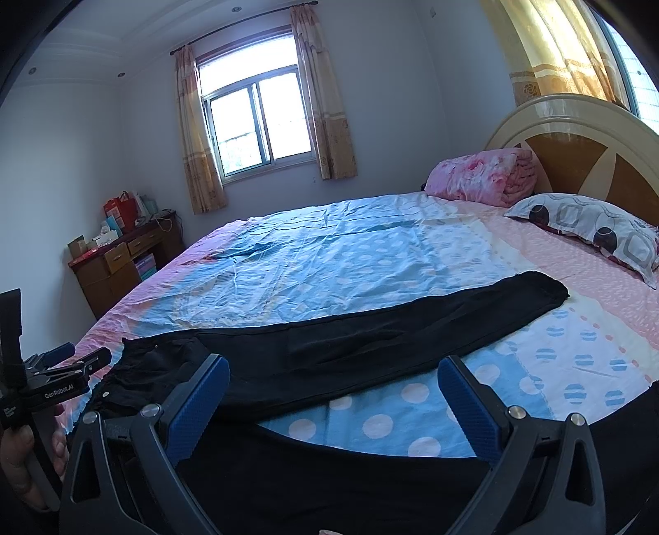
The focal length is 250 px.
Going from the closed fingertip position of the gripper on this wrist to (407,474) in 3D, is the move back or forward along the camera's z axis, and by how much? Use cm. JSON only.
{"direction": "forward", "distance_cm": 3.3}

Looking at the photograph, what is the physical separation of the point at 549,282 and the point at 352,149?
2.004m

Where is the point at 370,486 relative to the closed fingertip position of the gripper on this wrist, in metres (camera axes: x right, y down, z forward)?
(0.032, 0.137, 0.033)

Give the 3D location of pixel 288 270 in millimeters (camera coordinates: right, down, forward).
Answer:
(-110, -31, 641)

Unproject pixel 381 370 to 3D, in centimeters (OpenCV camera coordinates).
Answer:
(6.1, 10.7, 29.3)

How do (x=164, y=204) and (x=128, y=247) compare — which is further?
(x=164, y=204)

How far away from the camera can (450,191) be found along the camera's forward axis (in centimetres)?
107.3

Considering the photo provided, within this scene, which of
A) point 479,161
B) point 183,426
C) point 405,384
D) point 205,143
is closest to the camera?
point 183,426

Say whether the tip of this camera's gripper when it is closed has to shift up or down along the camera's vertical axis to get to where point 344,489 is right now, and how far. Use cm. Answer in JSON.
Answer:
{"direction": "down", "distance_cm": 14.3}

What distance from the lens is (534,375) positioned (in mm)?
202

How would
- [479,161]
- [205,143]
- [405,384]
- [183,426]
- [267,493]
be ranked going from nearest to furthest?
[183,426] → [267,493] → [405,384] → [479,161] → [205,143]

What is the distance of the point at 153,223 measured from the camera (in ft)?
6.266

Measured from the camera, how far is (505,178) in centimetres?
82.6

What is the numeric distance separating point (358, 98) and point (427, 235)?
6.075 ft

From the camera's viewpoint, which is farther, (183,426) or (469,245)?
(469,245)

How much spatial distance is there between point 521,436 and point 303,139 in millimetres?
2456

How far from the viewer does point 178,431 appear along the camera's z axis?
0.061 metres

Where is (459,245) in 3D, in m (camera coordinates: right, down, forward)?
(0.334, -0.099, 0.595)

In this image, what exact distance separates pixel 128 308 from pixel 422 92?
257.3 centimetres

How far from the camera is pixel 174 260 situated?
98.9 cm

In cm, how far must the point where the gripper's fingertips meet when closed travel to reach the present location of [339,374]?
18.7

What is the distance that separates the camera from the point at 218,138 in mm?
2040

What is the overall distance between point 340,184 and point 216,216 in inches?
49.52

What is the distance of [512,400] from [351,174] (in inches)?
83.94

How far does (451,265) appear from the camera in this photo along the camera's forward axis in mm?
513

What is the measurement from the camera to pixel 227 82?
174.9 cm

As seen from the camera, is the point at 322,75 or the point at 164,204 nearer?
the point at 322,75
